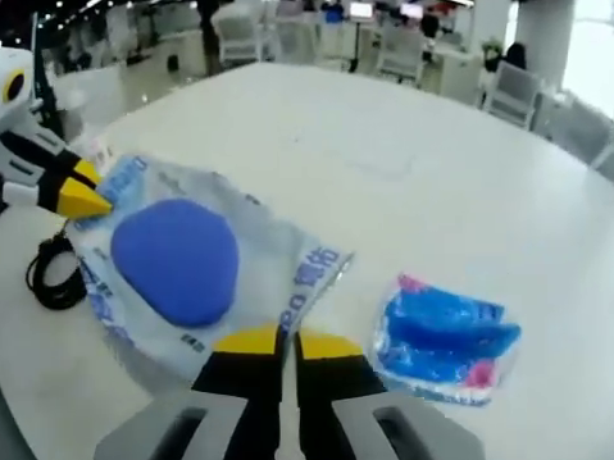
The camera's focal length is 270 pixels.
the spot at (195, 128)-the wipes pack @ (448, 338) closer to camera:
The wipes pack @ (448, 338).
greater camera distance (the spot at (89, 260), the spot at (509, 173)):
The spot at (509, 173).
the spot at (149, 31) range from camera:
332.7 cm.
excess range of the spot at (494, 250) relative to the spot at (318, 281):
15.9 cm.
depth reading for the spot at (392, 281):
26.9 cm.
